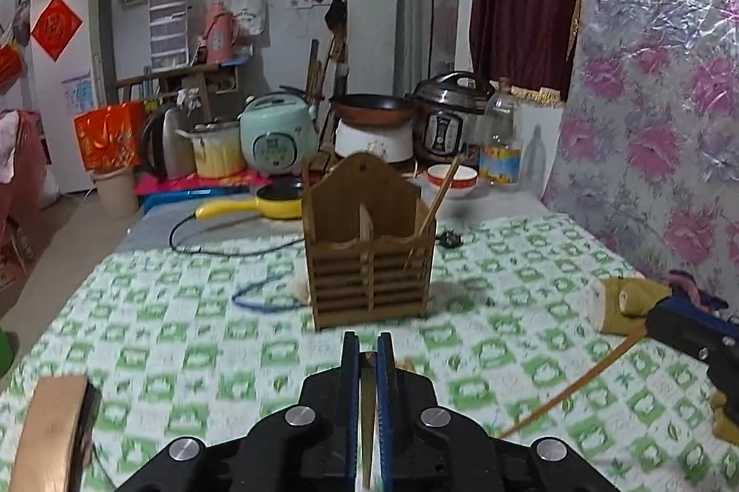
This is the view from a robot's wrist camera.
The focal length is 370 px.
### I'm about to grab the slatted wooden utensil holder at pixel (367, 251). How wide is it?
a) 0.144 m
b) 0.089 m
a

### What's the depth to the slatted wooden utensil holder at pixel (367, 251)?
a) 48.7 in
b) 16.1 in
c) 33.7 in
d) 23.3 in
b

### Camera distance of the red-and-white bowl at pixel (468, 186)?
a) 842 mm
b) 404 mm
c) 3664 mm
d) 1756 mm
a

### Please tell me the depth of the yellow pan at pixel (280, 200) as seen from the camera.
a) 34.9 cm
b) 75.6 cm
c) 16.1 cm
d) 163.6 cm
b

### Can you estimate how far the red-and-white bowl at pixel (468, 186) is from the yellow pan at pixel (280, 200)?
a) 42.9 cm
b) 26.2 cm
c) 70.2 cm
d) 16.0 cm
a

